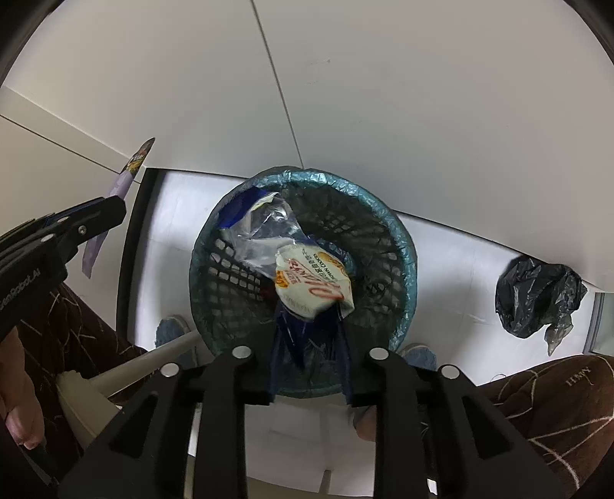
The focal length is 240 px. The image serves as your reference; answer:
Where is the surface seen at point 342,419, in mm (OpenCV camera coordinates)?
(75, 432, 487)

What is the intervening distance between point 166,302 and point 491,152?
0.71 m

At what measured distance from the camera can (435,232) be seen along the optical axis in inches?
19.32

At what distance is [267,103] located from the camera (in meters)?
0.18

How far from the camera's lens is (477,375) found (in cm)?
46.0

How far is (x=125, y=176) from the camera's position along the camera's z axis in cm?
11.3

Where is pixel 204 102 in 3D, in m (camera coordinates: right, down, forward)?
(-0.110, -0.149, 0.187)

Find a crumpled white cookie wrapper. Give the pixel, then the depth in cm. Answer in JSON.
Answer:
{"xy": [311, 284], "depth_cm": 10.6}

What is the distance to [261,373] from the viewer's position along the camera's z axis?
73 mm

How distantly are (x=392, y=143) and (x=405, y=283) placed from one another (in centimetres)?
15.2

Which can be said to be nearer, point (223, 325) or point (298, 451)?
point (223, 325)

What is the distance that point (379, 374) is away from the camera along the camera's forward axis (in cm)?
7.1

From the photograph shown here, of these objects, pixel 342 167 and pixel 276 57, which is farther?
pixel 342 167

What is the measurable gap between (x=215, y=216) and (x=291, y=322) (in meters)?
0.21

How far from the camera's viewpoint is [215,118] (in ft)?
0.71

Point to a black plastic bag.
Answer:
[537,303]

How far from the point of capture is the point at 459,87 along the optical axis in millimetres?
101

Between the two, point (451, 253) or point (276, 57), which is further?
point (451, 253)

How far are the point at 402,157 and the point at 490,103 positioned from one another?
0.12 m
